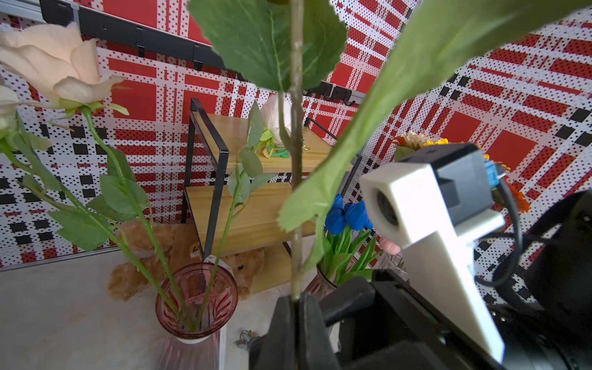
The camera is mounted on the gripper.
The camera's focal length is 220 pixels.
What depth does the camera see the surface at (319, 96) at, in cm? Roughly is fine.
The camera is 63 cm from the surface at (319, 96).

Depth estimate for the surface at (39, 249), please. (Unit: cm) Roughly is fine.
47 cm.

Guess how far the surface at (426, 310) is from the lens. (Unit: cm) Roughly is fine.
The surface at (426, 310) sits about 12 cm away.

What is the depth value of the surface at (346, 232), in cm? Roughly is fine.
Its depth is about 36 cm.

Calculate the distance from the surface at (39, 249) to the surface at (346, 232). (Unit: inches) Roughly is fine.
Just about 26 in.

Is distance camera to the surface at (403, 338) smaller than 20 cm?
yep

